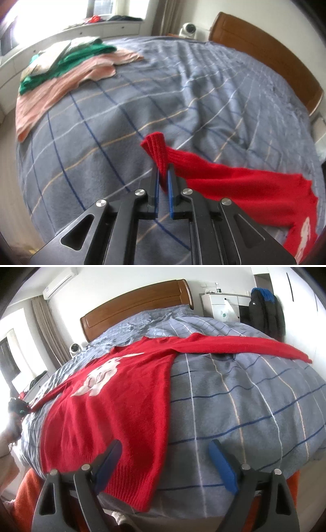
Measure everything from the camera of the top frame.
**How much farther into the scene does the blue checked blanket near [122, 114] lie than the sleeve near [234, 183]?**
3.5 centimetres

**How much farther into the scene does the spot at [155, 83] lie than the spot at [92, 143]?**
9.5 centimetres

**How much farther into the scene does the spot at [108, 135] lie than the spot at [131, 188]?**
2.4 centimetres

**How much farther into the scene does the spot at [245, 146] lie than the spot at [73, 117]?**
4.3 centimetres

